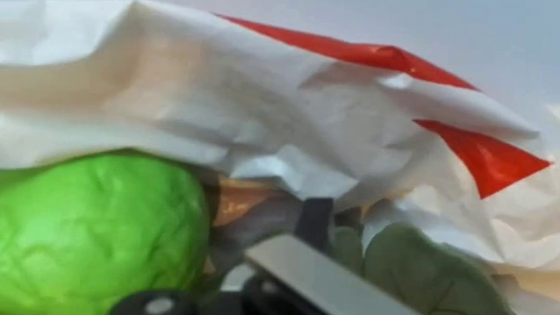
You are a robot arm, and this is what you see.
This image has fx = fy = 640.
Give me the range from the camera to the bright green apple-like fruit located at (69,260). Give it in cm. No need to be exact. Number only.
19
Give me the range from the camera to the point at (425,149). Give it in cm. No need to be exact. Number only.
21
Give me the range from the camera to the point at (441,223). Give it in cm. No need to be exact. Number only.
22
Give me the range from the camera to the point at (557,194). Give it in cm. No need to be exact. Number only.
20
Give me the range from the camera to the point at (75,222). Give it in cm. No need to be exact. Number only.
19
